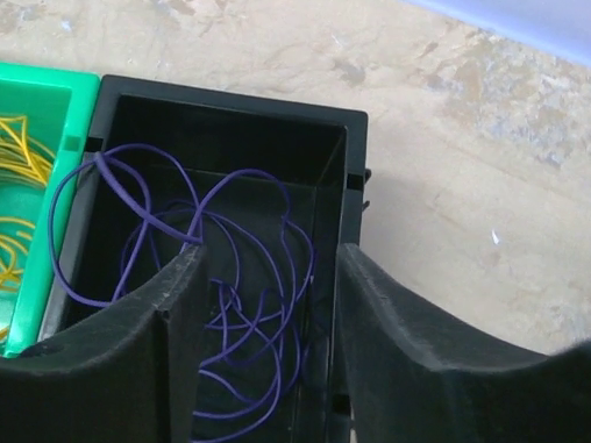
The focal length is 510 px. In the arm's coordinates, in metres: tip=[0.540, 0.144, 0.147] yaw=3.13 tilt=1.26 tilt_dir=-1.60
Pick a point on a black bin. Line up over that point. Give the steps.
Black bin: at (225, 131)
Spot straight below the gripper: (257, 314)
Offset right in the image ≈ -0.018 m
Offset up in the image ≈ 0.077 m
Image right, in the arm's axes = (cos(yaw), sin(yaw)) = (cos(3.13), sin(3.13)) = (-1.000, 0.012)
Image up, in the arm's axes = (-sin(yaw), cos(yaw)) = (-0.012, -1.000)
Move = offset right × image right + offset up × image up = -0.018 × (-1.000, 0.012) + 0.077 × (-0.012, -1.000) = (0.017, -0.077) m
Goal = tip + move = (0.540, 0.144) + (0.017, -0.077) = (0.557, 0.067) m
Length of the move = √(0.017² + (-0.077)²) = 0.079 m
Lined up to begin with (within 0.02 m)? 0.079 ≥ 0.02, so no
